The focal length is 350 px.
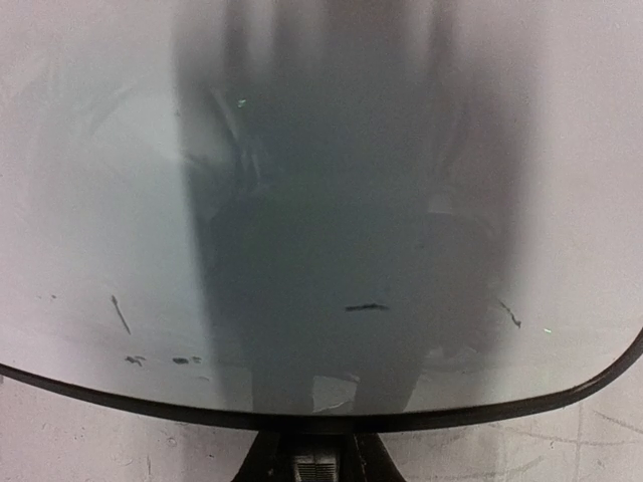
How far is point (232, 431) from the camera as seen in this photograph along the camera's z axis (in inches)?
3.92

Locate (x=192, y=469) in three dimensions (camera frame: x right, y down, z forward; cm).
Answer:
(-4.1, 7.7, 9.5)

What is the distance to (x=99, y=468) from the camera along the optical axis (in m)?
0.095

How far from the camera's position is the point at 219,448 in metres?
0.098

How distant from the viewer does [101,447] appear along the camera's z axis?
3.87 inches

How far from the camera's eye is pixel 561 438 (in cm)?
8.8

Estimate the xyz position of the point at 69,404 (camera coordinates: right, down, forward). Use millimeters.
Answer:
(-98, 65, 104)

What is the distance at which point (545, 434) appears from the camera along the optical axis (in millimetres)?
89

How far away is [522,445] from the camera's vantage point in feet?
0.293

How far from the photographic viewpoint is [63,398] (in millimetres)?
105

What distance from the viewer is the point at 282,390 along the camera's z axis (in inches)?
3.84

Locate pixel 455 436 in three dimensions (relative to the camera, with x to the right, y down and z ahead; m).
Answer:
(0.046, 0.063, 0.094)

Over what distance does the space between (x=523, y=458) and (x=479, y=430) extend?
2.2 centimetres
